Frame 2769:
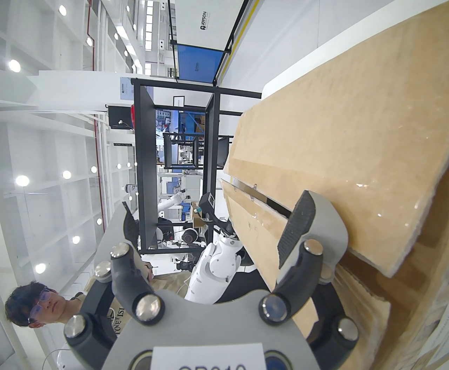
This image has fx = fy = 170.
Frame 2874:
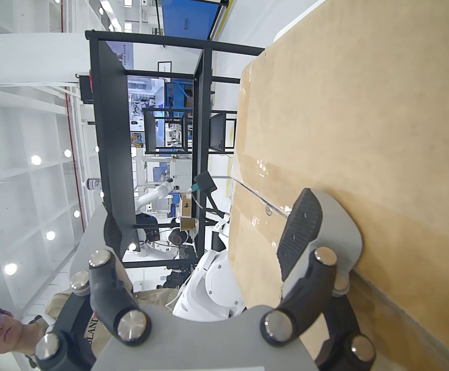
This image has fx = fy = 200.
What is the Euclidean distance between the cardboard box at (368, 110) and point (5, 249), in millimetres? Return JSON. {"value_mm": 5108}
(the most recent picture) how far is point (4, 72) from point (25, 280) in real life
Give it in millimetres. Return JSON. {"value_mm": 3765}
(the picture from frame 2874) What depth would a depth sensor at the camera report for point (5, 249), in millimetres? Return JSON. {"value_mm": 3157}
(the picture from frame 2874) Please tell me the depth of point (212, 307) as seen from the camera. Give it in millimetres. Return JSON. {"value_mm": 341}
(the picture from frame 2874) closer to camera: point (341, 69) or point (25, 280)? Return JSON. {"value": "point (341, 69)"}
